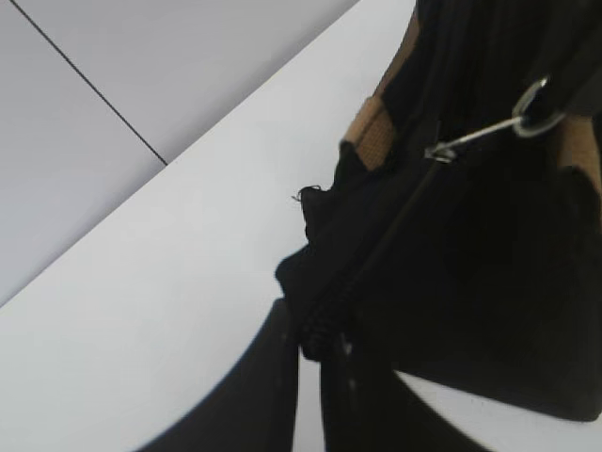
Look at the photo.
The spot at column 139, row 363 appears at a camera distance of 0.380 m.
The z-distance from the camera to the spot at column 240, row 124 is 0.488 m.
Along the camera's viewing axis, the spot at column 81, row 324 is 0.423 m out.
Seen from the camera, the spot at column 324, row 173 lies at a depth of 0.415 m.
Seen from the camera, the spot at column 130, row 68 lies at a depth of 0.421 m.
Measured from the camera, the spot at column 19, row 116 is 0.384 m away.
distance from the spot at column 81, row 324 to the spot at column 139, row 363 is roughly 0.083 m
